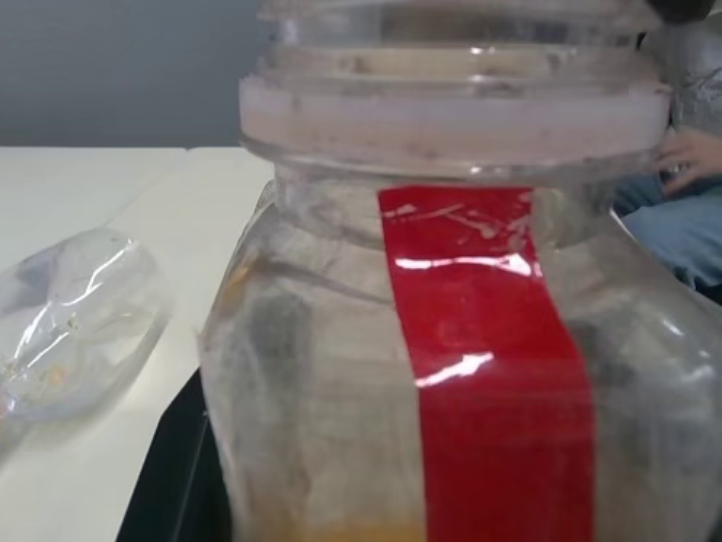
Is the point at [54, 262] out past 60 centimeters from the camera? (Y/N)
N
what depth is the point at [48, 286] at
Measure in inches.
The depth is 10.7 inches.
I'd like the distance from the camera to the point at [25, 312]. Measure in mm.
Estimated at 256 millimeters.
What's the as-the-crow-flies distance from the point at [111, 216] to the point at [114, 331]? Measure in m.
approx 0.236 meters
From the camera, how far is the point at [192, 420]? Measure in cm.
It's about 6.8 centimeters away.
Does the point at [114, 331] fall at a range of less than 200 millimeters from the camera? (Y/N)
N
